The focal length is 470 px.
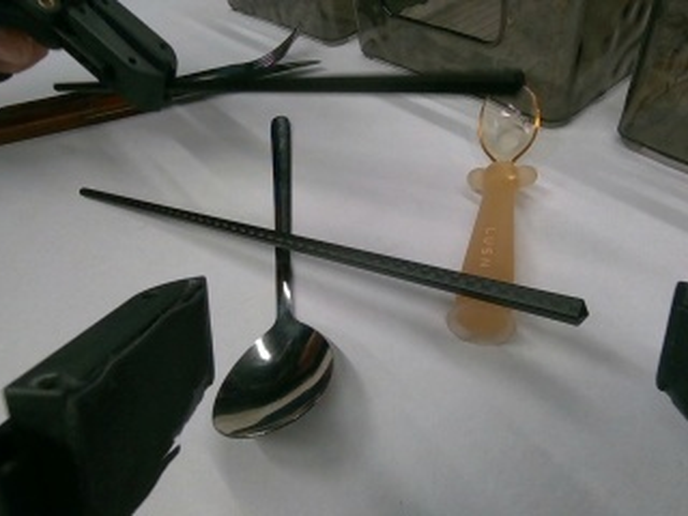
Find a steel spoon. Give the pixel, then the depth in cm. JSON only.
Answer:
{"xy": [276, 377], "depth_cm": 13.5}

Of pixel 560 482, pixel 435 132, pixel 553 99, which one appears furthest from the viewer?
pixel 435 132

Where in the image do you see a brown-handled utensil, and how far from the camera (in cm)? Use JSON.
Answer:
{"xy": [37, 117], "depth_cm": 30.0}

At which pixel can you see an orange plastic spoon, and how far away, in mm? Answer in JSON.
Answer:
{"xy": [491, 248], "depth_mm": 151}

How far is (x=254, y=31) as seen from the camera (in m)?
0.359

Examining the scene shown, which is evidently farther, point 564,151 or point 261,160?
point 261,160

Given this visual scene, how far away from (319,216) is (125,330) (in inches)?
5.40

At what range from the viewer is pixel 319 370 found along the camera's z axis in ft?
0.438

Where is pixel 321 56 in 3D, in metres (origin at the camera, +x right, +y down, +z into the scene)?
(-0.014, -0.131, 0.307)

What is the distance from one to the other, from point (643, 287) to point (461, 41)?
14.6cm

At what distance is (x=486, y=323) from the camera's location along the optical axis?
138 mm

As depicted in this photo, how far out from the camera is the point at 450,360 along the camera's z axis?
143mm

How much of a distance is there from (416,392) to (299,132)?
0.161 m

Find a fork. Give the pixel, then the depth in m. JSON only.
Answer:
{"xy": [263, 59], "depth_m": 0.308}

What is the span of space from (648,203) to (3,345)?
25.2cm

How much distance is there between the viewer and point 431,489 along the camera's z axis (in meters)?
0.120

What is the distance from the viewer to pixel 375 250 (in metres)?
0.181

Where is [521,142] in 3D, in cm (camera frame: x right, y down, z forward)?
(8.0, -5.2, 20.4)

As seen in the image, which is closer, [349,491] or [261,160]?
[349,491]

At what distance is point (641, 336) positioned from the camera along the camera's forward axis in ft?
0.441

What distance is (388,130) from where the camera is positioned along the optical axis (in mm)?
235
